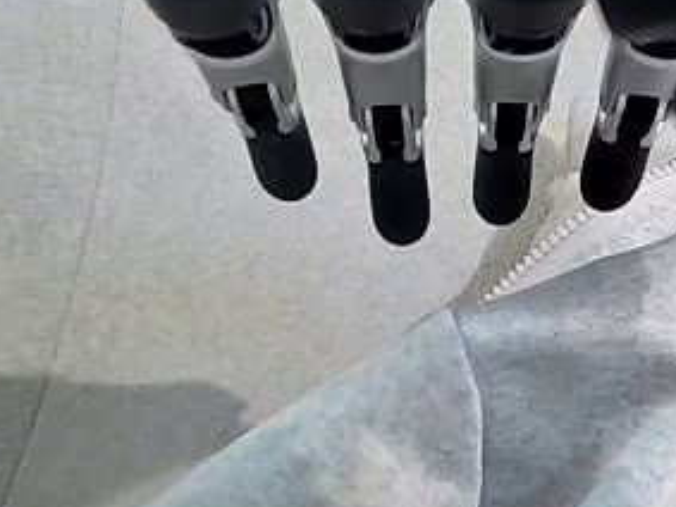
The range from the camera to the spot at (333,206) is 26.0 cm.
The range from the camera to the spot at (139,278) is 22.7 cm.
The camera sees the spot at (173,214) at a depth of 23.4 cm.
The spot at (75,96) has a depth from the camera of 22.4 cm.
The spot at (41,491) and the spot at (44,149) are 9.2 cm apart.
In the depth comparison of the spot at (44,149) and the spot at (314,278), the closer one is the spot at (44,149).
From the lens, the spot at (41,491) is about 21.0 cm away.
